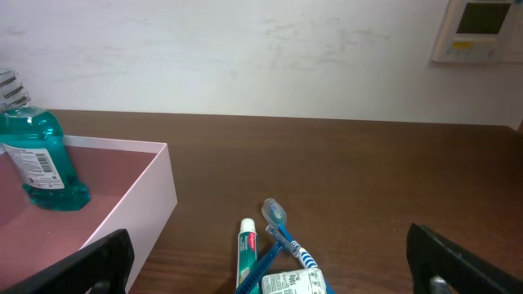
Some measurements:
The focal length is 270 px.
Query: Answer with one object name: which is closer to the gripper's fingertips, the toothpaste tube at (x=248, y=237) or the teal bottle at (x=31, y=134)?
Result: The toothpaste tube.
Query: The teal bottle at (x=31, y=134) is the target. Which way does the blue toothbrush at (x=273, y=212) have to move in the image to reach it, right or left?
Result: Left.
Query: The teal bottle at (x=31, y=134) doesn't move. Which direction in the frame, up or down, does the blue toothbrush at (x=273, y=212) have to travel to reach it?
Result: Up.
Query: With a forward move of 0.09 m, do the fingertips end up beyond where they'd be level with the blue toothbrush at (x=273, y=212)? Return a boolean.
Result: False
